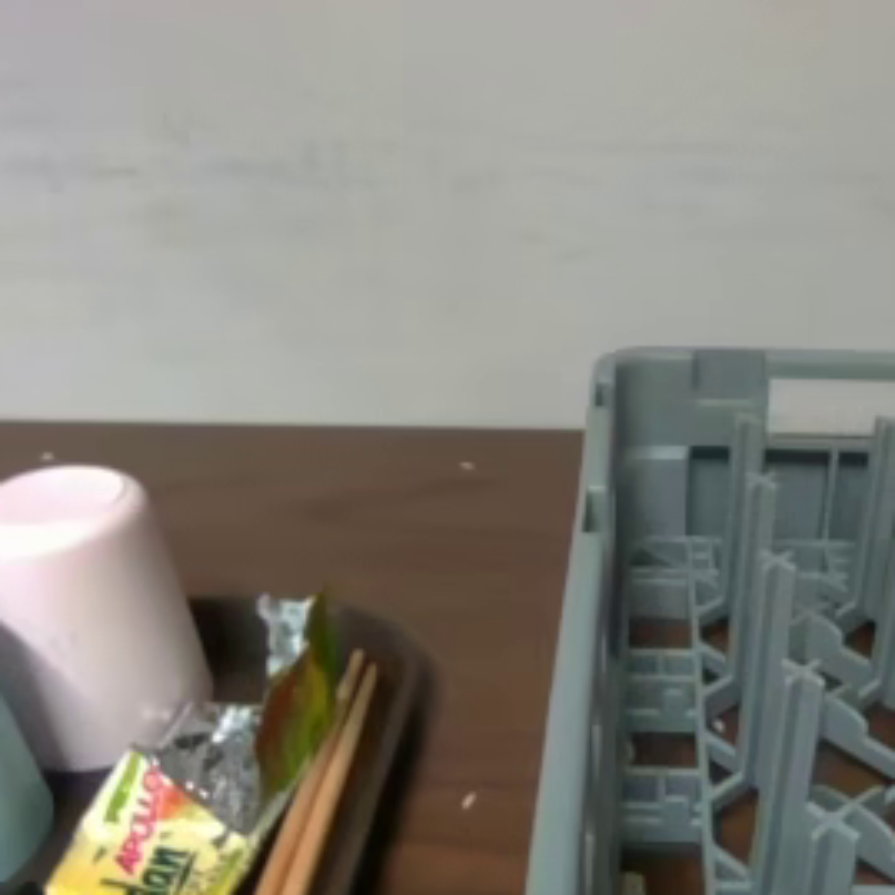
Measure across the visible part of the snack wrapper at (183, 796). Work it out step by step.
Actual size: about 4.7 cm
Opposite edges: (121, 759), (260, 843)
Apparent size = sqrt((260 - 121)^2 + (843 - 759)^2) = 162 px
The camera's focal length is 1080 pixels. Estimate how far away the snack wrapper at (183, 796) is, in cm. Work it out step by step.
Distance = focal length * actual size / apparent size = 1080 * 4.7 / 162 = 31.3 cm
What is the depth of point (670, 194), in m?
0.550
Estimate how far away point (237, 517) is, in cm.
51.9
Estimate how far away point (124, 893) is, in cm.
29.1
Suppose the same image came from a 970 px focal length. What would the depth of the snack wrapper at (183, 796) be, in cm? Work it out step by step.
Distance = focal length * actual size / apparent size = 970 * 4.7 / 162 = 28.1 cm
